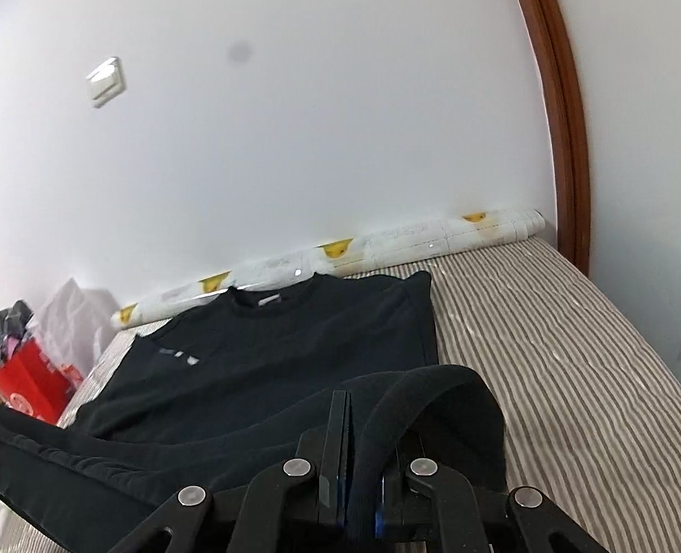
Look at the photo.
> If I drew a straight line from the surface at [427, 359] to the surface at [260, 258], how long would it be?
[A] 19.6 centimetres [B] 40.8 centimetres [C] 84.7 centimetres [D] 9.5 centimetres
[B]
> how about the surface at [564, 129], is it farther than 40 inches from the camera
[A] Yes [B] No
[B]
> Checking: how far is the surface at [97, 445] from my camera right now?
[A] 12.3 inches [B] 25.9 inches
[A]
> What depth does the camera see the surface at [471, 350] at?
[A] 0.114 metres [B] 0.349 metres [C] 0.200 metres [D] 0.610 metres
[B]
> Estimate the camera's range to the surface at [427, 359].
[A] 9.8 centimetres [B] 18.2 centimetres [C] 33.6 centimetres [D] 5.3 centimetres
[C]
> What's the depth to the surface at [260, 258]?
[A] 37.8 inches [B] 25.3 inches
[B]
